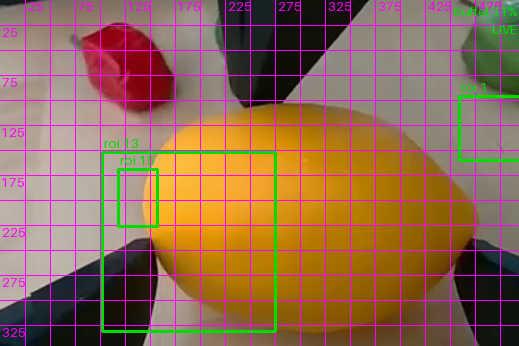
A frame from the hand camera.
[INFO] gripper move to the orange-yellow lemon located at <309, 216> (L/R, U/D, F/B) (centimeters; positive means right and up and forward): [-0.2, 2.2, -2.0]
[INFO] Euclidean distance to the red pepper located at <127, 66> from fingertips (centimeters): 10.3
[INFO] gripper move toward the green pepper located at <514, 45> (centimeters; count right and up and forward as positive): [7.6, 4.9, 7.0]
